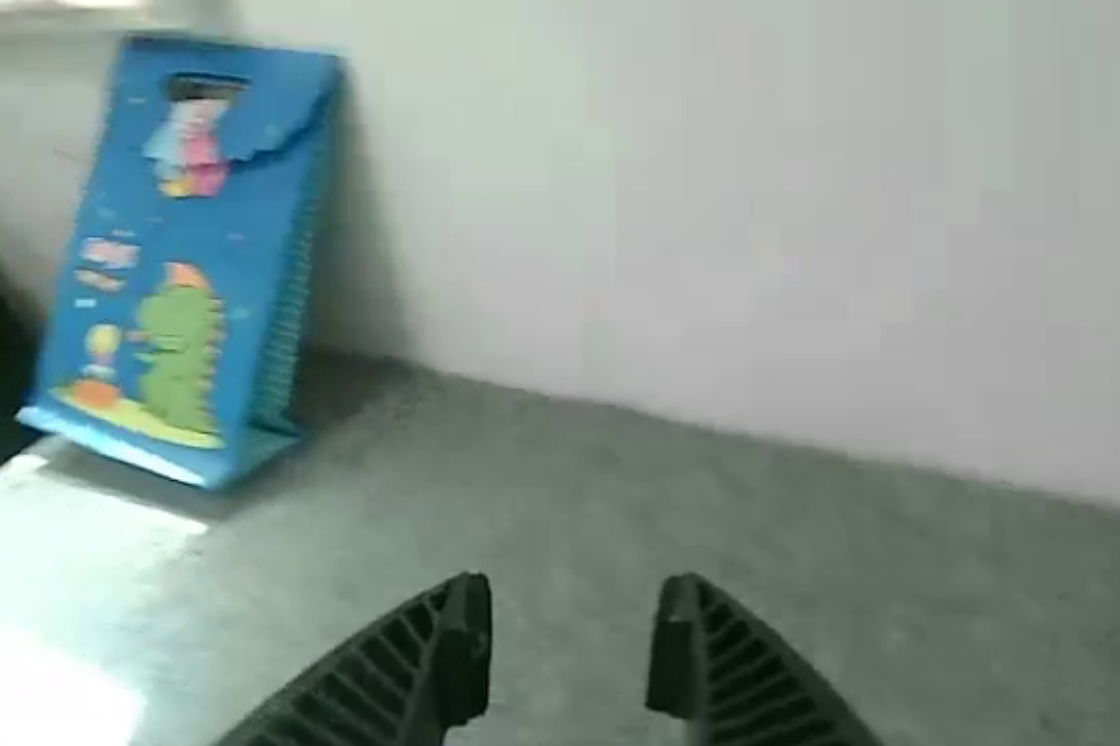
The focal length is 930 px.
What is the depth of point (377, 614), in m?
0.466
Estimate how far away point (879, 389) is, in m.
0.496
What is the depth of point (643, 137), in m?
0.483
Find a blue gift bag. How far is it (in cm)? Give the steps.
Pixel: (187, 257)
Edges: (147, 470), (260, 47)
Size in the image = sqrt((260 - 147)^2 + (470 - 47)^2) = 438 px
True size ≈ 26.8 cm
Distance from the camera = focal length * true size / size in the image = 930 * 26.8 / 438 = 56.9 cm
